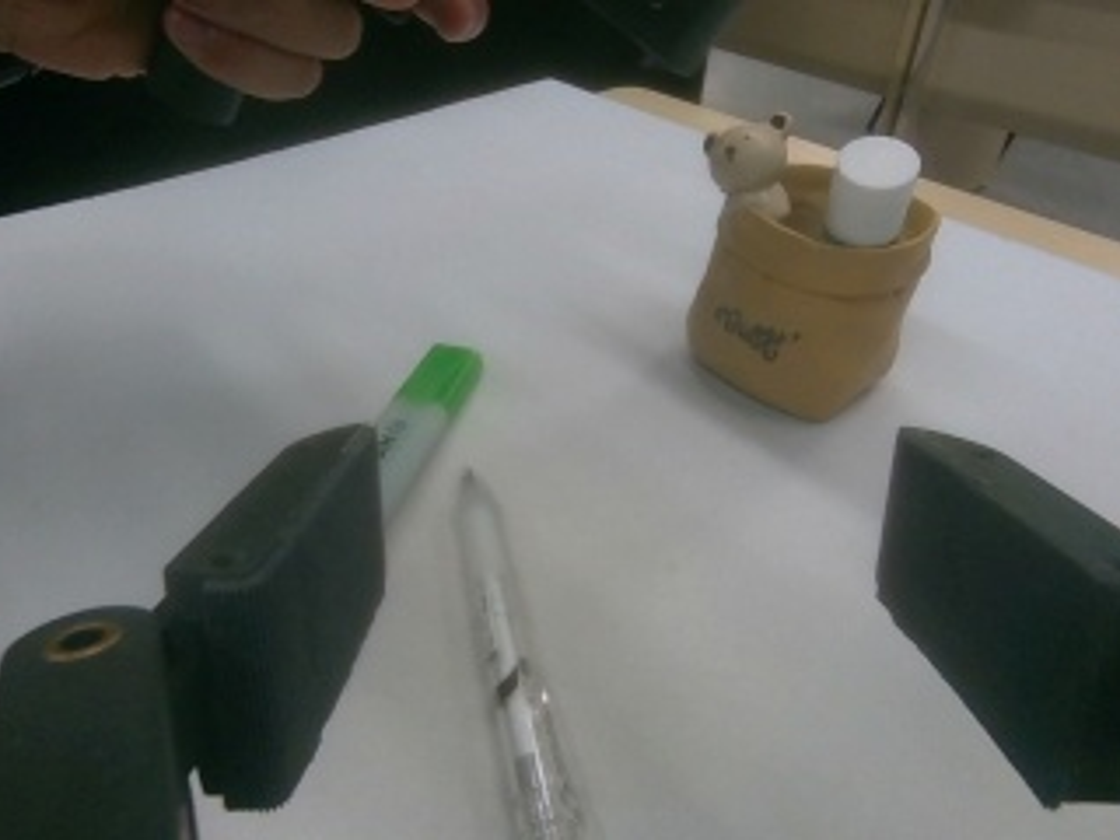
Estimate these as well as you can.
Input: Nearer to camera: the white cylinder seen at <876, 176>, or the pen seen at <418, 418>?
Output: the white cylinder
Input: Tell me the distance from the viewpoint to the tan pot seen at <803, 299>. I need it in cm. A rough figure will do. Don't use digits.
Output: twenty-seven centimetres
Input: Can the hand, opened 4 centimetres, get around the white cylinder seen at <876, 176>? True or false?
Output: true
